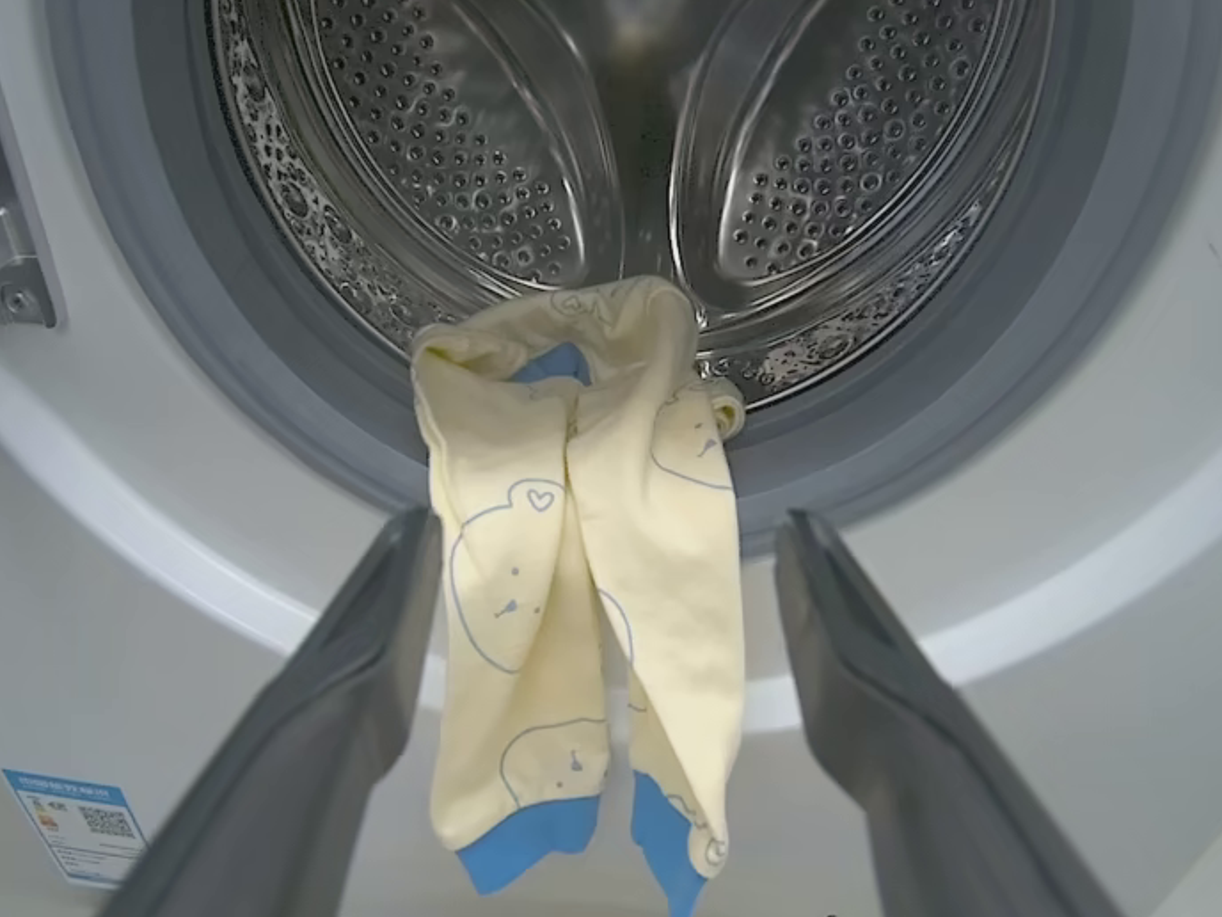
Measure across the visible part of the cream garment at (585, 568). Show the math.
True span: about 22.2 cm
Opposite edges: (574, 291), (595, 820)
Span in the image = sqrt((595 - 574)^2 + (820 - 291)^2) = 529 px
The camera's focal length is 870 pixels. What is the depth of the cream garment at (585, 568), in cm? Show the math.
Distance = focal length * true span / span in the image = 870 * 22.2 / 529 = 36.5 cm
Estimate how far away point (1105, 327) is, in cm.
27.4
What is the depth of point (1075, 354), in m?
0.278
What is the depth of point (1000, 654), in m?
0.326
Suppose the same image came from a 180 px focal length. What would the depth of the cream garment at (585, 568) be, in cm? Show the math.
Distance = focal length * true span / span in the image = 180 * 22.2 / 529 = 7.6 cm
